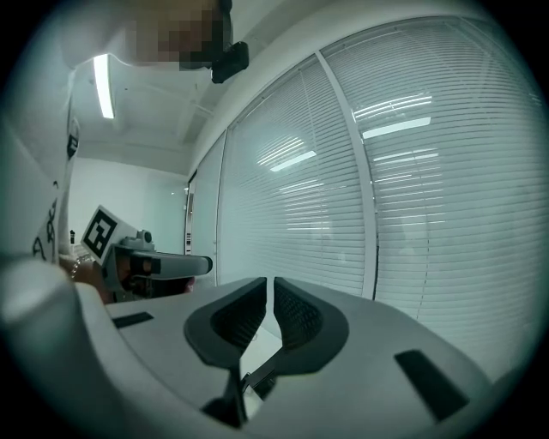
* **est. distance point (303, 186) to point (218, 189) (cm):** 85
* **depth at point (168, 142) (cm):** 225
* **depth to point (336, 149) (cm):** 43
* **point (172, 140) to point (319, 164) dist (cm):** 353
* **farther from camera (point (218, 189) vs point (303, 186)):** point (218, 189)
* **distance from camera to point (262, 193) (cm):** 70
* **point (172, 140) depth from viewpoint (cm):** 231
